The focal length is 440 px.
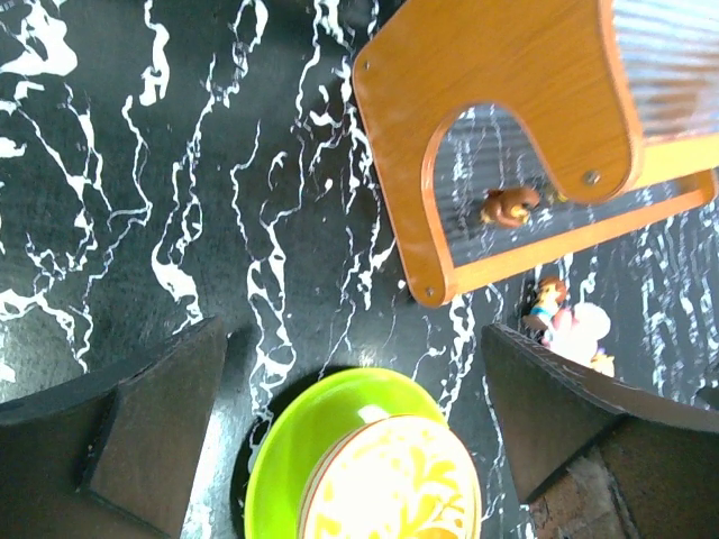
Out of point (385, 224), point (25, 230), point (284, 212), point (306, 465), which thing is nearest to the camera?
point (25, 230)

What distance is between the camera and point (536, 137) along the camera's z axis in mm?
215

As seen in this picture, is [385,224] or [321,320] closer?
[321,320]

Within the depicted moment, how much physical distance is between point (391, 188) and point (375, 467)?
189 mm

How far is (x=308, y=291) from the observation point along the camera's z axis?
0.287 m

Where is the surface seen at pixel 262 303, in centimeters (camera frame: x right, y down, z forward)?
(-6.1, 1.9, 27.0)

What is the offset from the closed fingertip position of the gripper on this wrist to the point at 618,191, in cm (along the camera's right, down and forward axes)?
(11.5, -5.5, 4.2)

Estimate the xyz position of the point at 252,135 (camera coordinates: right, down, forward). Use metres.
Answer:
(-0.070, -0.089, 0.281)

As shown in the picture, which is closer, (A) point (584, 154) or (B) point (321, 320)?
(A) point (584, 154)

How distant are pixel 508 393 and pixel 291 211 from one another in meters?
0.201

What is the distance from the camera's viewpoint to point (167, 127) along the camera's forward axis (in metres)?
0.255

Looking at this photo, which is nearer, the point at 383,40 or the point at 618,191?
the point at 618,191

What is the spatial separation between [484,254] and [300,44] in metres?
0.218

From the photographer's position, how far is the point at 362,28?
0.339 m

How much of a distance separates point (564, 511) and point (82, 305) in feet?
0.752

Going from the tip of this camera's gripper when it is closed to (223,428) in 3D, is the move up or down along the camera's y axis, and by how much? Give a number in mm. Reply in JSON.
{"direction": "down", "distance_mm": 69}

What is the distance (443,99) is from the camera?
10.19 inches

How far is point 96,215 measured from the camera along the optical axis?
23.0 cm

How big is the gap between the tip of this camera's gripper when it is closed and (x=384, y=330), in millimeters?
167

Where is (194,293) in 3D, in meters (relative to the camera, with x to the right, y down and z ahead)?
(-0.095, 0.011, 0.251)

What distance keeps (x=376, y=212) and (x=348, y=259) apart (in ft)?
0.146

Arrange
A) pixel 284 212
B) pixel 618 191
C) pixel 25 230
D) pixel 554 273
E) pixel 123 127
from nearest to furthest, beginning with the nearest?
pixel 618 191 → pixel 25 230 → pixel 123 127 → pixel 284 212 → pixel 554 273

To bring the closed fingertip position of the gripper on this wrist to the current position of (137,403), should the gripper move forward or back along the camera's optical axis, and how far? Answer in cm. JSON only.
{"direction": "back", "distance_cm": 6.2}

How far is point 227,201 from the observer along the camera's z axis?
26.8 centimetres

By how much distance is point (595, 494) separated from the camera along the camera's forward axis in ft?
0.260

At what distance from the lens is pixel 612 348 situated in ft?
1.491

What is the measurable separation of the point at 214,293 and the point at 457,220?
0.670ft
